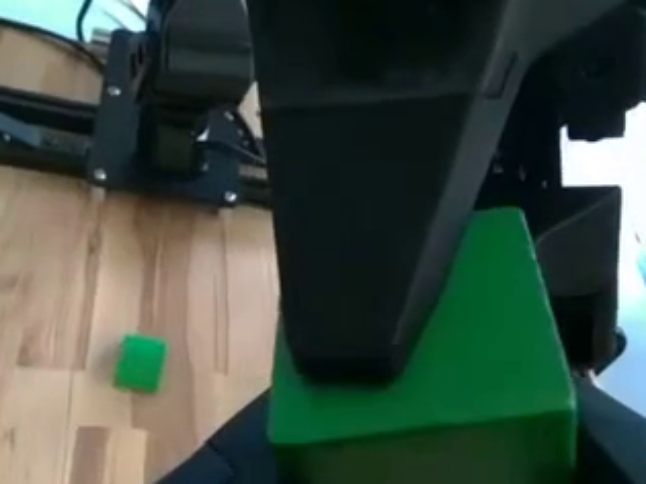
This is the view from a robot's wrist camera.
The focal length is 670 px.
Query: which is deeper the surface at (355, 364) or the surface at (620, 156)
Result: the surface at (620, 156)
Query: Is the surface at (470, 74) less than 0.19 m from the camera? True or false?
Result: true
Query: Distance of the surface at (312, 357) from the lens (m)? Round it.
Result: 0.07 m
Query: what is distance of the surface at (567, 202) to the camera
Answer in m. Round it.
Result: 0.13 m
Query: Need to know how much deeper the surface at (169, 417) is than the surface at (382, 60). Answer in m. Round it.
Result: 0.38 m
